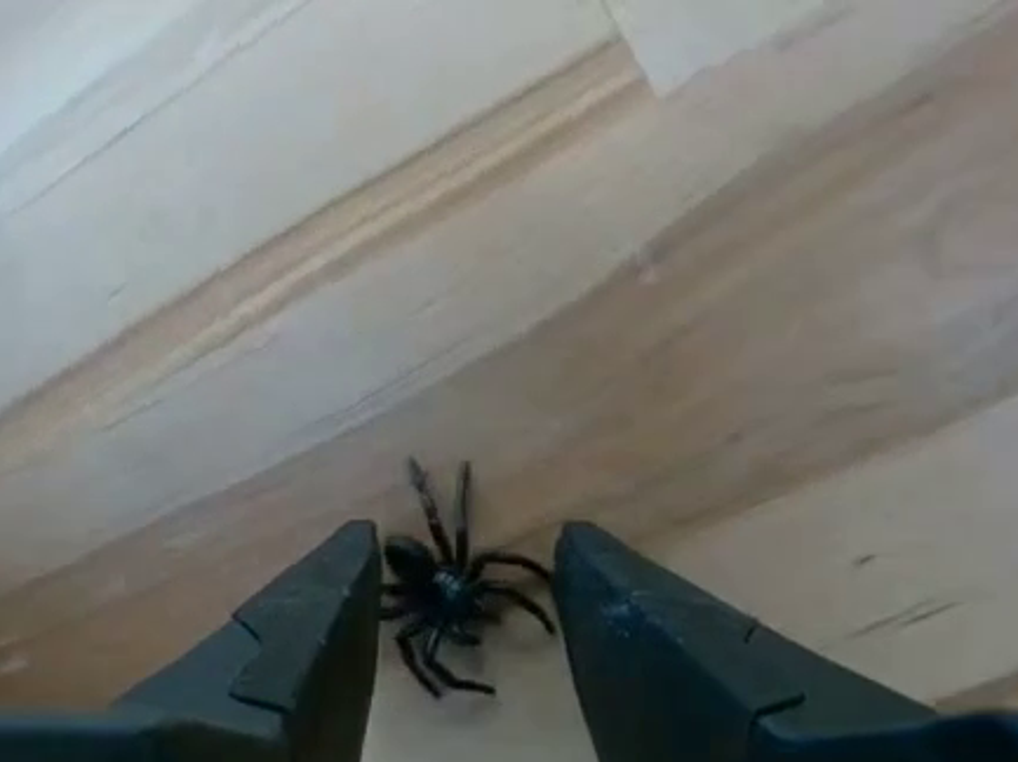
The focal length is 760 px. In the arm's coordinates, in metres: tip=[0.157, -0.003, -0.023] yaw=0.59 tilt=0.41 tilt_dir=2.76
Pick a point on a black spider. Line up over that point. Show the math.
Black spider: pixel (452, 598)
Spot straight below the gripper: (484, 562)
Error right in the image ≈ -0.004 m
Error up in the image ≈ -0.004 m
Image right, in the arm's axes = (cos(yaw), sin(yaw)) = (cos(0.59), sin(0.59)) = (0.831, 0.556)
Image up, in the arm's axes = (-sin(yaw), cos(yaw)) = (-0.556, 0.831)
Move = error right × image right + error up × image up = -0.004 × (0.831, 0.556) + (-0.004) × (-0.556, 0.831) = (-0.001, -0.006) m
Target = tip + move = (0.157, -0.003) + (-0.001, -0.006) = (0.156, -0.009) m
Distance to move = √((-0.001)² + (-0.006)²) = 0.006 m
Already lined up (within 0.02 m)? 0.006 < 0.02, so yes
